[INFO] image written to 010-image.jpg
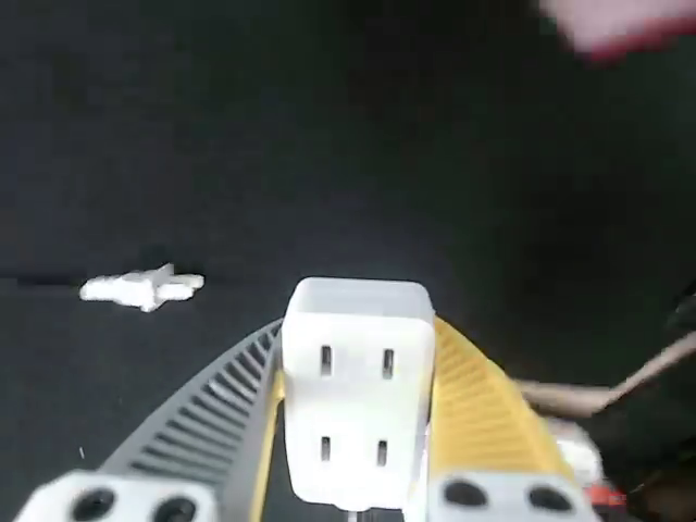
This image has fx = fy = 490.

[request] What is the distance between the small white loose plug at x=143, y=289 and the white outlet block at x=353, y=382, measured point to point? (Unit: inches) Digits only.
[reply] 6.3
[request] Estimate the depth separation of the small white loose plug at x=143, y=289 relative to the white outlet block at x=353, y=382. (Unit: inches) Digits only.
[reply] 5.0
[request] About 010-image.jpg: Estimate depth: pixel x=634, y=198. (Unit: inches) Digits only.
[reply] 8.8
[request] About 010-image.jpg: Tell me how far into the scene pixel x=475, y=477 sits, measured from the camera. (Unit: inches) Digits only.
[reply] 3.1
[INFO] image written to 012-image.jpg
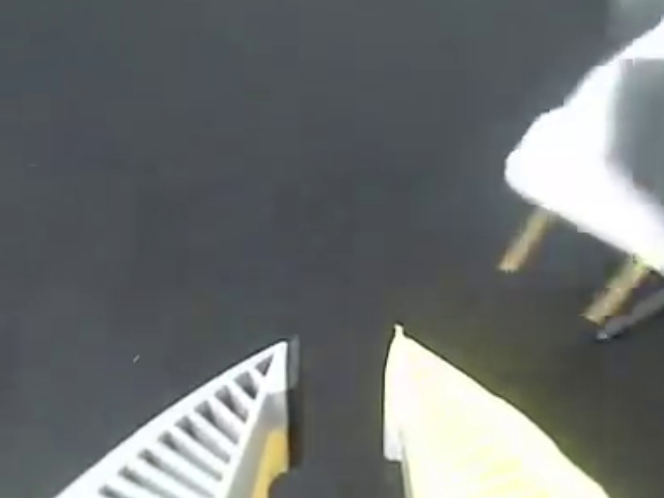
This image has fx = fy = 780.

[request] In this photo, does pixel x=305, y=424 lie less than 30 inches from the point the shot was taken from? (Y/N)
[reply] Y
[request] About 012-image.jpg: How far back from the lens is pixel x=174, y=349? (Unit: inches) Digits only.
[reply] 11.2
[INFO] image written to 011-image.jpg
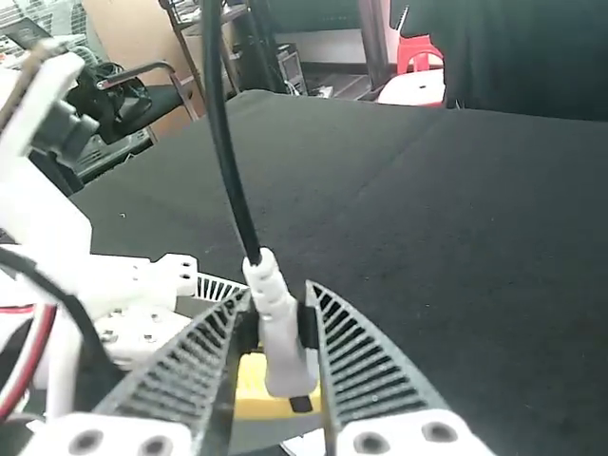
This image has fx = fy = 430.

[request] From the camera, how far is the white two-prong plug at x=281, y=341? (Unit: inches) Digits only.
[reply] 4.8
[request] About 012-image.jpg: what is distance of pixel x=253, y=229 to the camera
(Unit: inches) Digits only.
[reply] 12.6
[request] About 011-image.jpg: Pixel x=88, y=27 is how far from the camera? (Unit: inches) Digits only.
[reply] 72.8
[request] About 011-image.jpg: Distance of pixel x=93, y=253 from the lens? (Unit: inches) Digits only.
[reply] 16.4
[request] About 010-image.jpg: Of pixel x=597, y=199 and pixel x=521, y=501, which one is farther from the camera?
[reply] pixel x=597, y=199
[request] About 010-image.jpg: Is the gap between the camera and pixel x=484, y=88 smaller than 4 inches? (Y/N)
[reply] N
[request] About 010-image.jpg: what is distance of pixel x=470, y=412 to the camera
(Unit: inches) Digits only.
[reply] 3.8
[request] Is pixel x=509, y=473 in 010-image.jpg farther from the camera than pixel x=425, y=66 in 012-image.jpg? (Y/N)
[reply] N
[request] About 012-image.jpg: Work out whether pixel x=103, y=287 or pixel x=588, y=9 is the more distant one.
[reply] pixel x=588, y=9
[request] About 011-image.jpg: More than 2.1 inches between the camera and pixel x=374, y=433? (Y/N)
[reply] Y
